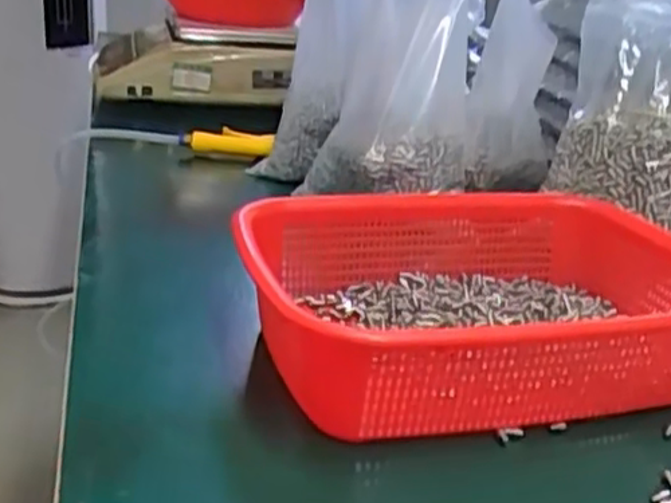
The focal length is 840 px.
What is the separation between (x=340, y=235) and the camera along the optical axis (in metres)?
0.584

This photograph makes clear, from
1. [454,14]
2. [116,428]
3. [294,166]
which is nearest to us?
[116,428]

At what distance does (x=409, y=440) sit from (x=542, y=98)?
599 millimetres

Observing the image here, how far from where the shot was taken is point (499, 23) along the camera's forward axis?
2.589ft

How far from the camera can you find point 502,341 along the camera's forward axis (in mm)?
399

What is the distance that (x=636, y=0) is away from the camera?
0.720 meters

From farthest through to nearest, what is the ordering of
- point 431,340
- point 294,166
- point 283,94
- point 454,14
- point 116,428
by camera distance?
point 283,94
point 294,166
point 454,14
point 116,428
point 431,340

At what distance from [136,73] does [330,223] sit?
25.99 inches

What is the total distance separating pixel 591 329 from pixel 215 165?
24.63 inches

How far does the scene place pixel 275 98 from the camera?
1137mm

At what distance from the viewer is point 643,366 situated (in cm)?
46.0

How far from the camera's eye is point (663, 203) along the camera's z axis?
0.644 m

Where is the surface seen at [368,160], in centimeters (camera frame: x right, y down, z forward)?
(2.8, -7.8, 71.3)

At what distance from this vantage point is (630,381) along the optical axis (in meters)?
0.459

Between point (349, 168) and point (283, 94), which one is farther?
point (283, 94)

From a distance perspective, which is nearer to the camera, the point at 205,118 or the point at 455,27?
the point at 455,27

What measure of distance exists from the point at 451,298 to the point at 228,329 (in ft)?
0.492

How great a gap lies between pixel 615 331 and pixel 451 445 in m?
0.103

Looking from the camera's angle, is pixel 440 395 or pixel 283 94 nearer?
pixel 440 395

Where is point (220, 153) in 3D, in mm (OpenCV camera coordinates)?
(-130, -111, 951)

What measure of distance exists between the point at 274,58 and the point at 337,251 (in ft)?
1.953

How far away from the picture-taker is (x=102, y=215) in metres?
1.236

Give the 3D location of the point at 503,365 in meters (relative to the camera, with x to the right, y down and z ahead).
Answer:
(0.084, 0.057, 0.416)
